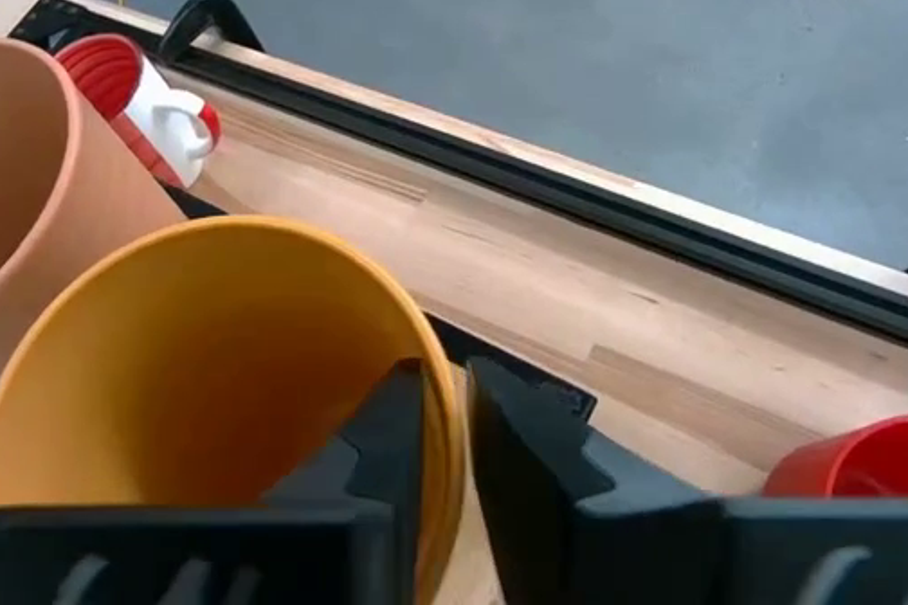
How far off are the gripper fingertips from the red-and-white mug?
[1] 78.2 cm
[2] 39.0 cm
[3] 314.5 cm
[4] 156.9 cm
2
